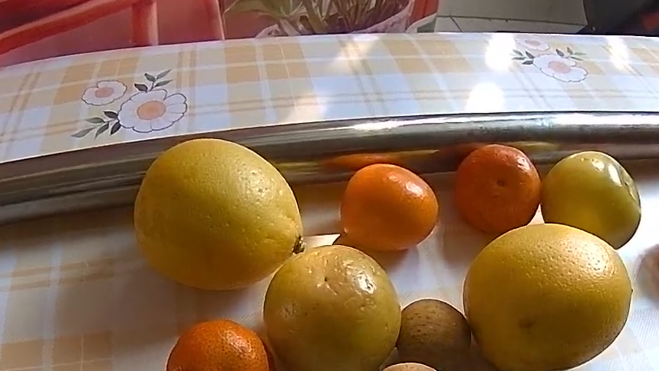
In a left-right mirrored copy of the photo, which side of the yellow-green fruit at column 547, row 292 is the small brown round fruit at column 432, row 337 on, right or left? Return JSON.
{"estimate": "right"}
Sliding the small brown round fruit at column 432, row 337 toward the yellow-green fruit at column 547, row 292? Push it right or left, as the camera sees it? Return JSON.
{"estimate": "right"}
